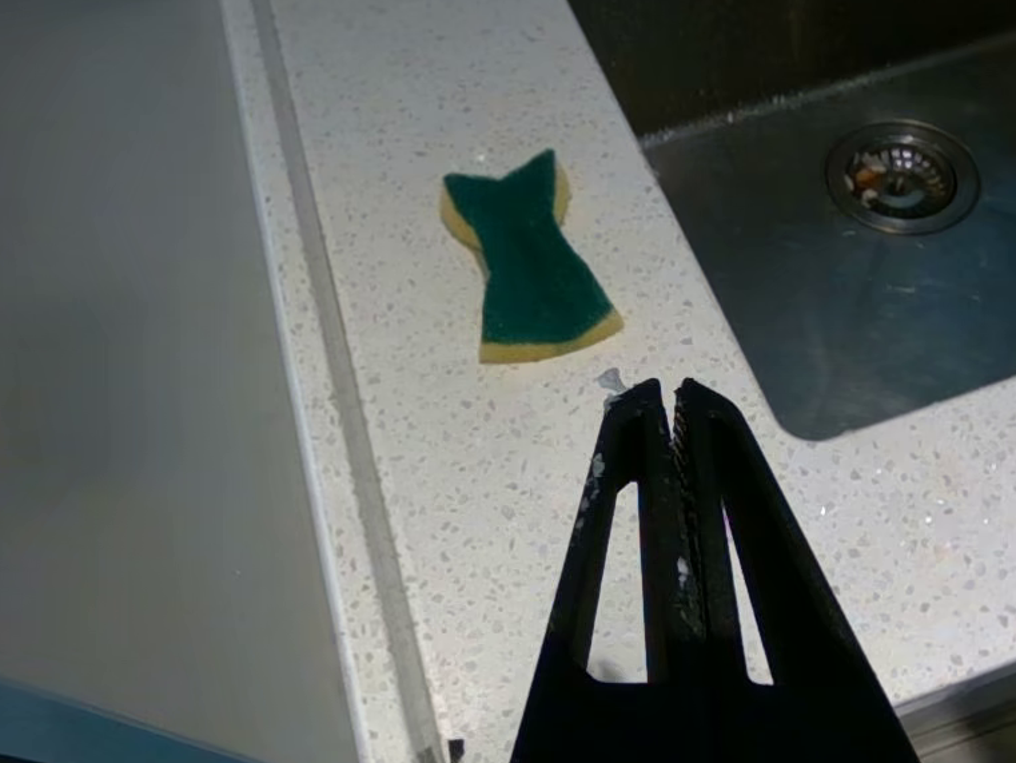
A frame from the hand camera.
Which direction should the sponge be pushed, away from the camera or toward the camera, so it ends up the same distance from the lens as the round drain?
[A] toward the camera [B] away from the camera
[B] away from the camera
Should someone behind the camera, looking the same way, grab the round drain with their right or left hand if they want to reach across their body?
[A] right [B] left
[B] left
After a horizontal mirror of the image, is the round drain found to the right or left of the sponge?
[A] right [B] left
[B] left
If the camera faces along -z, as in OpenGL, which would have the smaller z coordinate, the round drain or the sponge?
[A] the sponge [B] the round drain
[B] the round drain
